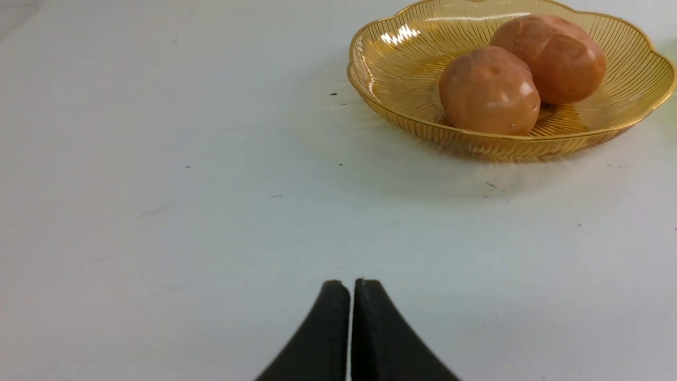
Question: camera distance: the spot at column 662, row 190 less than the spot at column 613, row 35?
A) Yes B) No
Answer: A

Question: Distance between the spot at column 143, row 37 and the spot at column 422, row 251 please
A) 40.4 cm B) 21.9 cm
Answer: A

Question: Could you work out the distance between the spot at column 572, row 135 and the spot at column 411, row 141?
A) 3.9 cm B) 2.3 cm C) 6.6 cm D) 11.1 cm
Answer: D

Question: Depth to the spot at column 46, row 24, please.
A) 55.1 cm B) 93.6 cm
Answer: A

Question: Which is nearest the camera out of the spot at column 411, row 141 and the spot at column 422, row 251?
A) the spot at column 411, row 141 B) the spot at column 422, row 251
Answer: B

